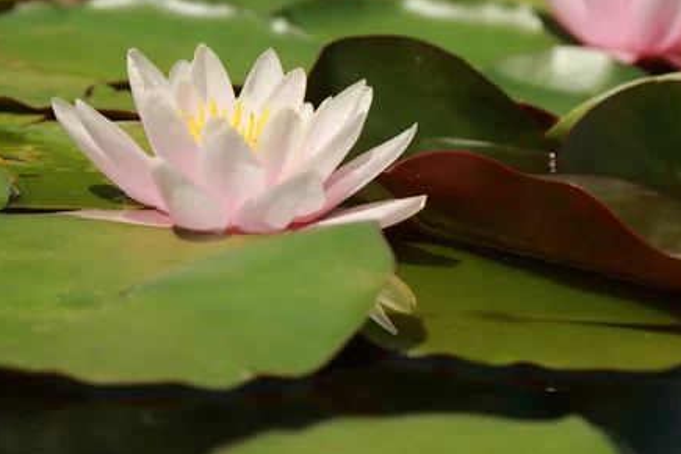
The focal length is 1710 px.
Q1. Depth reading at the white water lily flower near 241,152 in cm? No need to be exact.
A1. 47 centimeters

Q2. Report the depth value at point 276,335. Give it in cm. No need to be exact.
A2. 42 centimeters

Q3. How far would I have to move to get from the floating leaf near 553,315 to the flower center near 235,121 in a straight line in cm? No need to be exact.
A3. 11 centimeters

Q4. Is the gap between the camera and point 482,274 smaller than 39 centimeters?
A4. no

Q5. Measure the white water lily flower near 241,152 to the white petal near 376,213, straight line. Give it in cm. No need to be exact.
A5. 4 centimeters

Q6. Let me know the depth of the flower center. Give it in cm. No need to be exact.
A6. 50 centimeters

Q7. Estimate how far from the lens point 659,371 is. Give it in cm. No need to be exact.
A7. 45 centimeters

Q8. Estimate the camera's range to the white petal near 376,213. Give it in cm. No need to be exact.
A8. 49 centimeters

